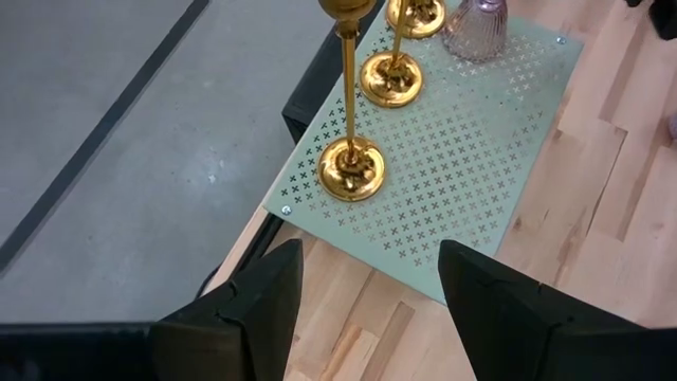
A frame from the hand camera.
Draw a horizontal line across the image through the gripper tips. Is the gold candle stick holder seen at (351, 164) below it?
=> No.
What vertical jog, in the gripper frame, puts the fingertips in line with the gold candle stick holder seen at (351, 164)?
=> 1.2 in down.
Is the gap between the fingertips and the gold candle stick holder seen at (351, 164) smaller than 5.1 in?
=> No.
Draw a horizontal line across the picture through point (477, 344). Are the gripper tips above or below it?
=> Above.
